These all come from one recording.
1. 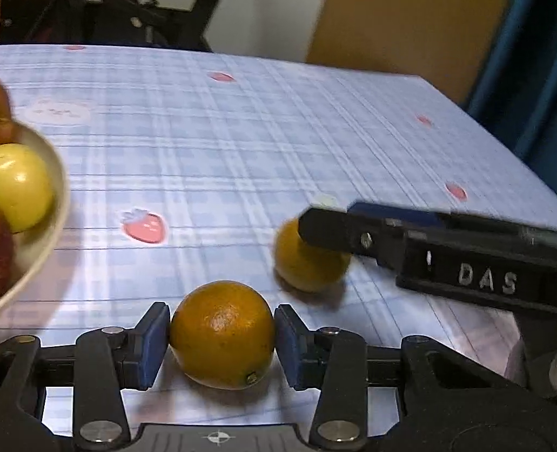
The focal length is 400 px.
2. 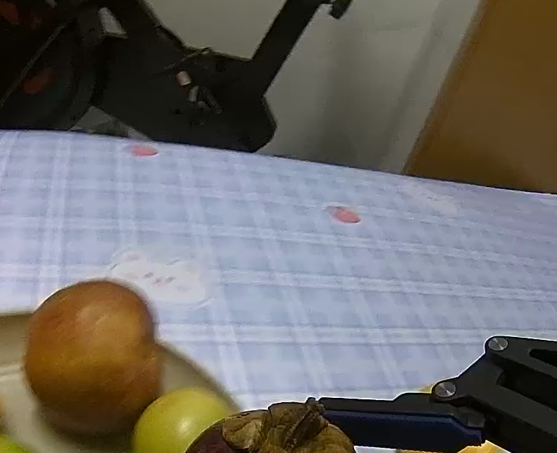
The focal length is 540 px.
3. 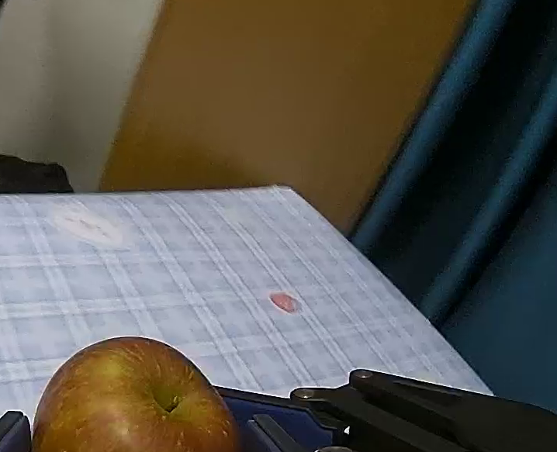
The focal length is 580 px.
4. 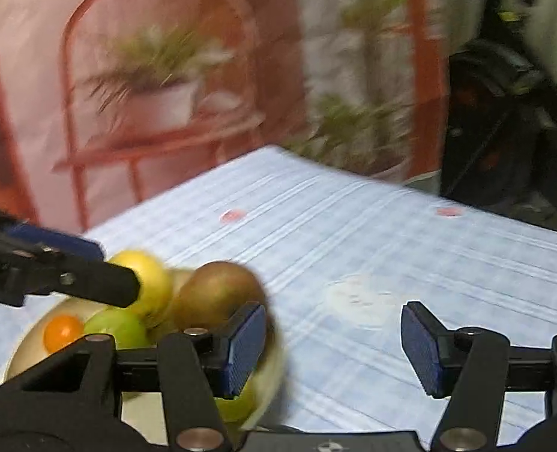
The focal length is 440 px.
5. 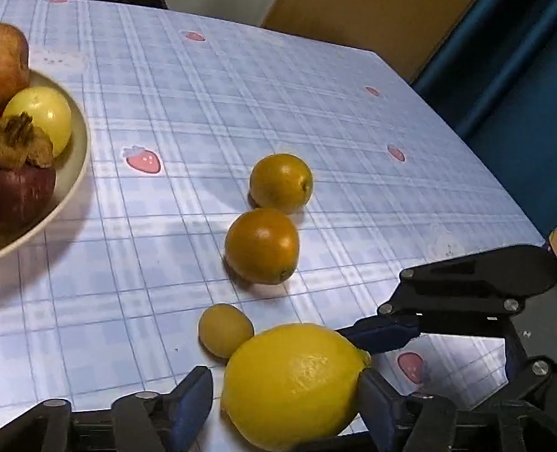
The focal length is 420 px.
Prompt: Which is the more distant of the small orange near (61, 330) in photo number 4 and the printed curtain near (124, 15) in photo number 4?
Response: The printed curtain is further.

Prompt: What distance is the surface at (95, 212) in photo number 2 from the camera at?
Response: The camera is 36.4 cm from the surface at (95, 212) in photo number 2.

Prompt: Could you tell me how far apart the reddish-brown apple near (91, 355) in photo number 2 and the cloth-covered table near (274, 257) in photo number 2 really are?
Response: 19.8 cm or so.

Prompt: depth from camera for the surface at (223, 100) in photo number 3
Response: It's about 63.7 cm away.

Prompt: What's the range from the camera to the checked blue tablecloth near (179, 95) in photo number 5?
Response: 31.7 cm, roughly.

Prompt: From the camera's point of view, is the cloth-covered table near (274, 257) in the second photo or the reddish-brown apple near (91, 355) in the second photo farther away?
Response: The cloth-covered table is more distant.

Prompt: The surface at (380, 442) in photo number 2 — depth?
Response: Depth: 16.7 cm.

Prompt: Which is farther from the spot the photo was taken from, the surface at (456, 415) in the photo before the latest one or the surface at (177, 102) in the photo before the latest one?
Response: The surface at (177, 102) in the photo before the latest one is deeper.

